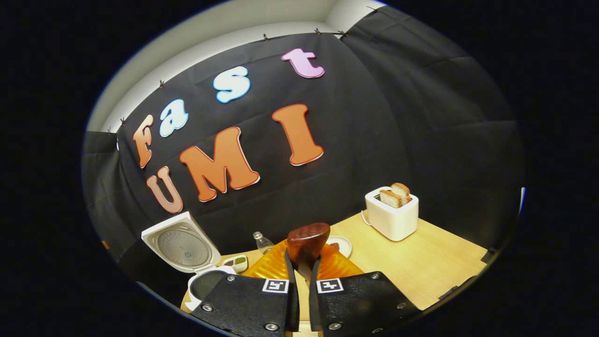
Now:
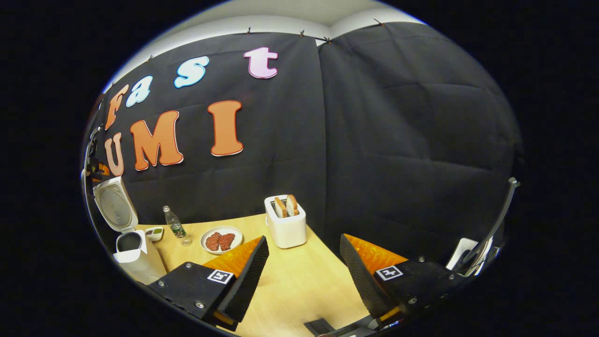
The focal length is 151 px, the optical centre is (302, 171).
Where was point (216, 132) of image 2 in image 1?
[290, 140]
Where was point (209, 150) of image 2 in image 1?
[288, 161]
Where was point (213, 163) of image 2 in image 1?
[294, 174]
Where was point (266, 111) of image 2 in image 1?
[333, 108]
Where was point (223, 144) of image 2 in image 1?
[302, 151]
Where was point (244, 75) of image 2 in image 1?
[294, 77]
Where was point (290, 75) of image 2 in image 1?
[337, 70]
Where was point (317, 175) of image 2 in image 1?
[396, 163]
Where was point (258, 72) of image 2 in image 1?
[306, 72]
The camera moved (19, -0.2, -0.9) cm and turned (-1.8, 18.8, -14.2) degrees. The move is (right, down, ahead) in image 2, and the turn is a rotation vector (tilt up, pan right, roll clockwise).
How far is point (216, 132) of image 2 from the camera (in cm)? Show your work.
Match in image 1: (290, 140)
Lens distortion: too large to triangulate
Depth ≈ 60.7 cm
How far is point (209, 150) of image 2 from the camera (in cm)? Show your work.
Match in image 1: (288, 161)
Lens distortion: too large to triangulate
Depth ≈ 61.6 cm
